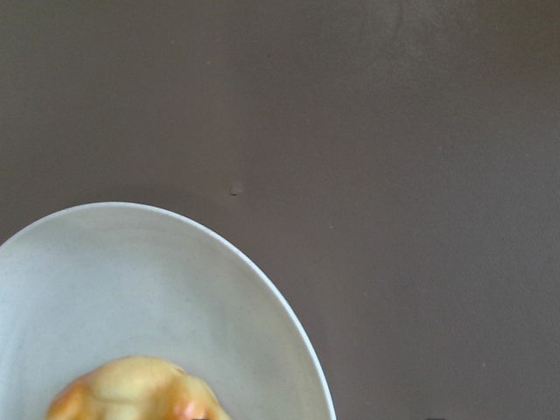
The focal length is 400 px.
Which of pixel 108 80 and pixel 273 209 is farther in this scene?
pixel 108 80

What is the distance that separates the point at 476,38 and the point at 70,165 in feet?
0.686

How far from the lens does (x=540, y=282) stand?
0.156m

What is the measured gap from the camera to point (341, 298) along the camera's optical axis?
17.6 centimetres

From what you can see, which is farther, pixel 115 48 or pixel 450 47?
pixel 115 48

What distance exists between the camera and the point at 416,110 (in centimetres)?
17.5

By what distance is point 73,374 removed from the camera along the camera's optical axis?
20.5cm

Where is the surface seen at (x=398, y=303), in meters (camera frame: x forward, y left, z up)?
(0.169, -0.049, -0.040)

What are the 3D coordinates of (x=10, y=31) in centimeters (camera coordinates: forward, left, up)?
(24.1, 16.2, 10.6)

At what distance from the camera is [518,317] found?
157 mm

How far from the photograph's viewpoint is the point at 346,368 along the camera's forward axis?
17.2 cm

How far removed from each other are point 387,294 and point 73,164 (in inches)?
6.93

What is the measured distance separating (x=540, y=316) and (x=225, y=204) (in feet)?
0.458

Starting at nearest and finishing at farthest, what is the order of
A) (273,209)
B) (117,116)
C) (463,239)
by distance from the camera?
(463,239), (273,209), (117,116)

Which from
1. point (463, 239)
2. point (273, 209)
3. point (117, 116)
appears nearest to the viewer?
point (463, 239)

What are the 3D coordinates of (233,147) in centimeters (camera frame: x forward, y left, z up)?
(19.6, 2.3, 3.0)

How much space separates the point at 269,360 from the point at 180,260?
59 millimetres

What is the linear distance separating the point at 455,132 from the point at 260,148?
8.6 centimetres

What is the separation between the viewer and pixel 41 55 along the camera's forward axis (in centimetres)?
23.2

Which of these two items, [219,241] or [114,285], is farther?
[114,285]

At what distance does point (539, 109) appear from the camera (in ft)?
0.532

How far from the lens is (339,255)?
0.178 m
